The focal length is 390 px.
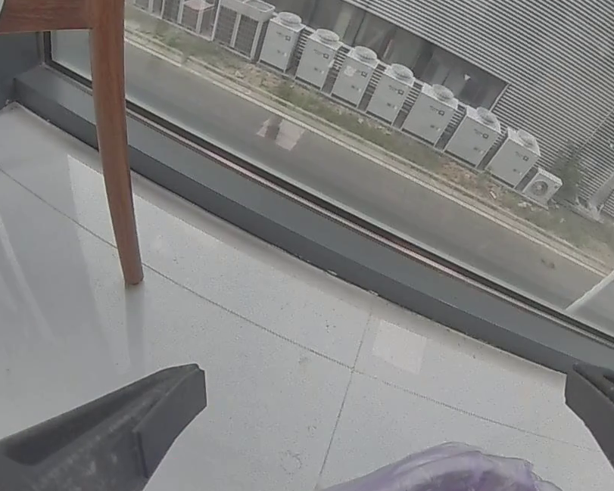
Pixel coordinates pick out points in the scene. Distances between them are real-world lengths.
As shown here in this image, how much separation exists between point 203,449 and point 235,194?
0.364 metres

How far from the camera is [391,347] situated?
1.923 ft

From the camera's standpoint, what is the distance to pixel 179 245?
1.948 ft

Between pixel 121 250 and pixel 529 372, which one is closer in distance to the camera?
pixel 121 250

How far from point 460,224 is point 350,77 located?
29.0 centimetres

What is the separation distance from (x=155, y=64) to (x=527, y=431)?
845mm

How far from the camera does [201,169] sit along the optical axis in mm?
628

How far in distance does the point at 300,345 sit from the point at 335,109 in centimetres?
33.7

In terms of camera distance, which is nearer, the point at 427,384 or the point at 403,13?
the point at 403,13

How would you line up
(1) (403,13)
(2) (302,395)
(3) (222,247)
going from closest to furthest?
1. (1) (403,13)
2. (2) (302,395)
3. (3) (222,247)

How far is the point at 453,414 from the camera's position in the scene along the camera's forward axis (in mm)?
541

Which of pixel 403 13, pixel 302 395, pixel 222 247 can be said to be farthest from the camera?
pixel 222 247

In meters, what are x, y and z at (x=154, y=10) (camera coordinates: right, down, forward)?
(-0.249, -0.352, 0.534)

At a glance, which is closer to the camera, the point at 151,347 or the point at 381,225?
the point at 151,347

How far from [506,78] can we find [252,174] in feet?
1.368

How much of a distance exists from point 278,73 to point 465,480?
53.5 cm

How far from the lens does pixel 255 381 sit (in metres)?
0.505

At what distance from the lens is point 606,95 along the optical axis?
381 millimetres

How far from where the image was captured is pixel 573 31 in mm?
349

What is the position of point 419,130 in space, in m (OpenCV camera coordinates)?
(0.156, -0.159, 0.516)

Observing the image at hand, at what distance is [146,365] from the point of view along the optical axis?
0.480m

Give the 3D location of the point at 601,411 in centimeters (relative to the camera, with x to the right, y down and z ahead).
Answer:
(6.6, 4.2, 7.4)

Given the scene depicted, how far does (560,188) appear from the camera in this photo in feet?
1.615
